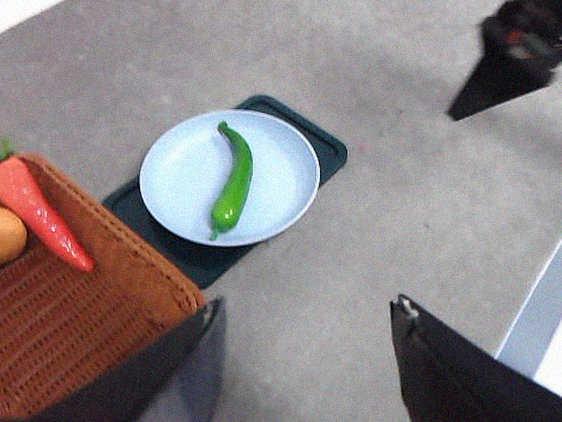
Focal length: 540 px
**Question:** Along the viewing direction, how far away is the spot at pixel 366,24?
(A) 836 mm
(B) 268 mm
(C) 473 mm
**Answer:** A

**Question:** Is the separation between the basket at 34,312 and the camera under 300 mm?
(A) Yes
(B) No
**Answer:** B

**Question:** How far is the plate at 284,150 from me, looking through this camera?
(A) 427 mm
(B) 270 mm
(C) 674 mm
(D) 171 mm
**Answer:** C

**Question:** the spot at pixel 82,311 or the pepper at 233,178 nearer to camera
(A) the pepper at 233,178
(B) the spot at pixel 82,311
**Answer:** B

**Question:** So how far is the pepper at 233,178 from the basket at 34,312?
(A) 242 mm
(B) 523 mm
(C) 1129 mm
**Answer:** A

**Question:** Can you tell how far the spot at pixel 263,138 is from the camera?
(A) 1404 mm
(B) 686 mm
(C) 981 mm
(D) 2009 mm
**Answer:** B

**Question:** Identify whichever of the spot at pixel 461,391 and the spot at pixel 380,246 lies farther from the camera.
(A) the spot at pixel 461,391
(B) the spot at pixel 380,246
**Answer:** B

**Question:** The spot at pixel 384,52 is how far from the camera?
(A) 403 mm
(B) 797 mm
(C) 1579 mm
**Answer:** B

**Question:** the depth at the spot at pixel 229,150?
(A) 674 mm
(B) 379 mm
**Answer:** A

